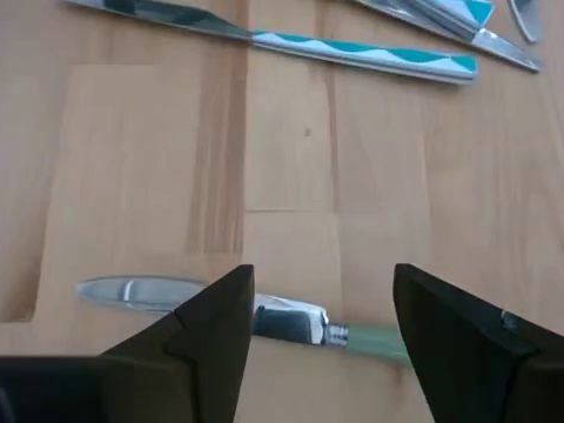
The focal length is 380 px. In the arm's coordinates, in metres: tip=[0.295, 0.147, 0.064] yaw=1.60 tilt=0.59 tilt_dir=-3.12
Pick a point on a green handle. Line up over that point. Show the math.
Green handle: pixel (374, 341)
Spot straight below the gripper: (309, 287)
Error right in the image ~ 0.027 m
Error up in the image ~ -0.024 m
Image right, in the arm's axes = (cos(yaw), sin(yaw)) = (cos(1.60), sin(1.60)) = (-0.029, 1.000)
Image up, in the arm's axes = (-sin(yaw), cos(yaw)) = (-1.000, -0.029)
Move = error right * image right + error up * image up = 0.027 * (-0.029, 1.000) + (-0.024) * (-1.000, -0.029) = (0.023, 0.028) m
New position = tip + move = (0.295, 0.147) + (0.023, 0.028) = (0.318, 0.175) m
Length of the move = sqrt(0.023**2 + 0.028**2) = 0.036 m
Lined up already (within 0.02 m)? 0.036 >= 0.02, so no
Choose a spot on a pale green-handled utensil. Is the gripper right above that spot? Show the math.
Pale green-handled utensil: pixel (290, 321)
Spot straight below the gripper: (309, 287)
Error right in the image ~ -0.008 m
Error up in the image ~ -0.015 m
Image right, in the arm's axes = (cos(yaw), sin(yaw)) = (cos(1.60), sin(1.60)) = (-0.029, 1.000)
Image up, in the arm's axes = (-sin(yaw), cos(yaw)) = (-1.000, -0.029)
Move = error right * image right + error up * image up = -0.008 * (-0.029, 1.000) + (-0.015) * (-1.000, -0.029) = (0.015, -0.008) m
New position = tip + move = (0.295, 0.147) + (0.015, -0.008) = (0.310, 0.139) m
Length of the move = sqrt(0.015**2 + (-0.008)**2) = 0.017 m
Lined up (within 0.02 m)? 0.017 < 0.02, so yes
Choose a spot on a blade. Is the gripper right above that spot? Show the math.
Blade: pixel (196, 22)
Spot straight below the gripper: (309, 287)
Error right in the image ~ -0.058 m
Error up in the image ~ 0.136 m
Image right, in the arm's axes = (cos(yaw), sin(yaw)) = (cos(1.60), sin(1.60)) = (-0.029, 1.000)
Image up, in the arm's axes = (-sin(yaw), cos(yaw)) = (-1.000, -0.029)
Move = error right * image right + error up * image up = -0.058 * (-0.029, 1.000) + 0.136 * (-1.000, -0.029) = (-0.134, -0.062) m
New position = tip + move = (0.295, 0.147) + (-0.134, -0.062) = (0.161, 0.085) m
Length of the move = sqrt((-0.134)**2 + (-0.062)**2) = 0.148 m
Lined up (within 0.02 m)? 0.148 >= 0.02, so no
